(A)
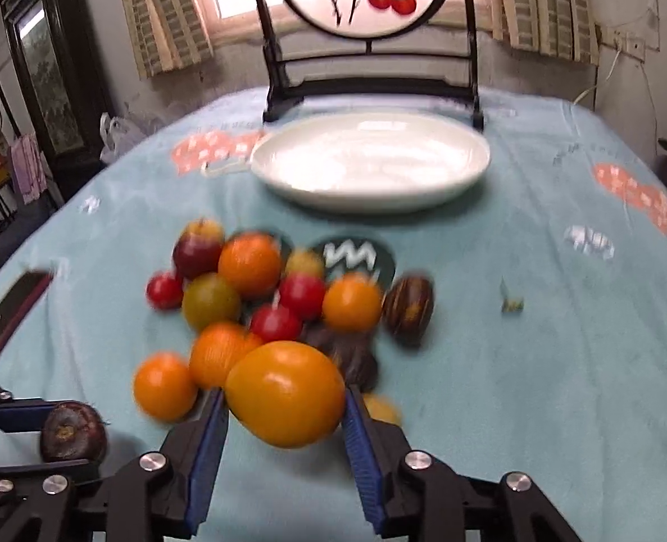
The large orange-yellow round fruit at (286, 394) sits 0.096m from the camera.
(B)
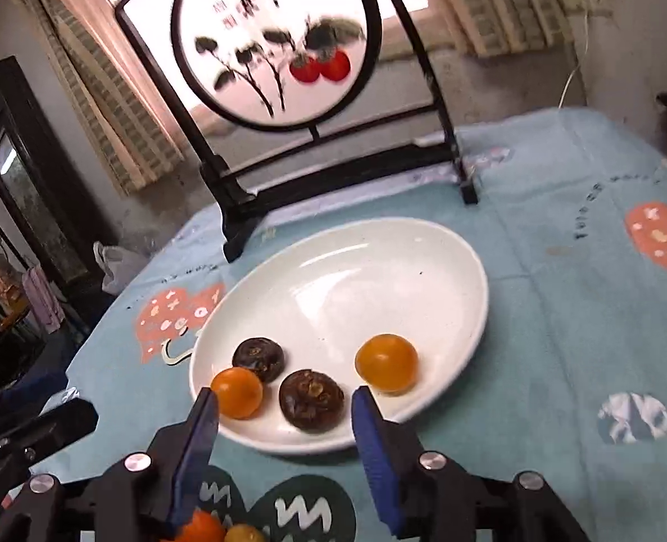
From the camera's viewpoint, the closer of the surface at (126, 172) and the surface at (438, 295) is the surface at (438, 295).
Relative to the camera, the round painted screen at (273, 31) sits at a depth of 0.353m.
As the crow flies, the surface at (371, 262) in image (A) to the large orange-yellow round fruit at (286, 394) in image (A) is 0.170m.
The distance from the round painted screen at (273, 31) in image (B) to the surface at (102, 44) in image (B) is 0.996m.
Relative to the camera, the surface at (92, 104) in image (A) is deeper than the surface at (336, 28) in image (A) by 0.702m.
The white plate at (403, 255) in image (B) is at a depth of 0.329m.
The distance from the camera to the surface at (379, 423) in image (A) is 0.095m.
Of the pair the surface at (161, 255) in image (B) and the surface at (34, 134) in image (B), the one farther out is the surface at (34, 134) in image (B).
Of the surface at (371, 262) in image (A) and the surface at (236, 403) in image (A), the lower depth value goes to the surface at (236, 403) in image (A).
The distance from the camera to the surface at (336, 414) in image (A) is 0.102m.
